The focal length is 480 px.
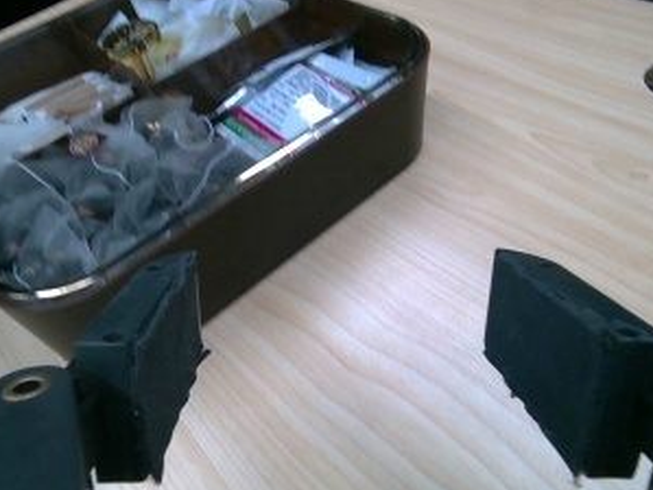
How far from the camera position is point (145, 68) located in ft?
0.89

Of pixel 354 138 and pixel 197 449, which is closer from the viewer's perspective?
pixel 197 449

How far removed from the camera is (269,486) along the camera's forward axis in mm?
187

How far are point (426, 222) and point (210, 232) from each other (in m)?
0.12

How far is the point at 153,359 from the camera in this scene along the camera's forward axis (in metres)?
0.07

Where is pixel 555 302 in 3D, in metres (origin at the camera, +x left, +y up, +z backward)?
(-0.037, -0.009, -0.079)

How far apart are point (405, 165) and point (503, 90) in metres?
0.10

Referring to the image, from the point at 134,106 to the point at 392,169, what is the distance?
0.491ft

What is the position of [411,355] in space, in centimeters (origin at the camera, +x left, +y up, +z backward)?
(-3.8, -5.0, -21.6)

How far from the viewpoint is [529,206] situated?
26.4 cm

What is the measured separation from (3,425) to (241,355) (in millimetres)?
171

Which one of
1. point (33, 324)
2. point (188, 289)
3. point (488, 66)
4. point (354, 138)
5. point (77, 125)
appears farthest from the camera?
point (488, 66)

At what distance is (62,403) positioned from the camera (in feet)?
0.19

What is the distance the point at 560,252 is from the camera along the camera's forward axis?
0.800 ft

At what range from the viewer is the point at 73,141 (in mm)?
246

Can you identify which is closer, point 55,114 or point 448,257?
point 448,257

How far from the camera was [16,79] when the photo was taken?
0.33m

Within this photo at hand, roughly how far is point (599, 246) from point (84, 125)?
11.07 inches

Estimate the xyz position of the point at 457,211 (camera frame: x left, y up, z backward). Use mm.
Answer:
(-72, 19, -267)

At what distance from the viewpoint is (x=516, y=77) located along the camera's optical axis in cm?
33.7

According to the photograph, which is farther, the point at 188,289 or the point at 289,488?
the point at 289,488

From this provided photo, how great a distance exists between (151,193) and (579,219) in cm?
21.9

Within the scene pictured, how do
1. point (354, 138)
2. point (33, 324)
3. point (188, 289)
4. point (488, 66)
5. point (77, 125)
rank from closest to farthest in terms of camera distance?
1. point (188, 289)
2. point (33, 324)
3. point (354, 138)
4. point (77, 125)
5. point (488, 66)
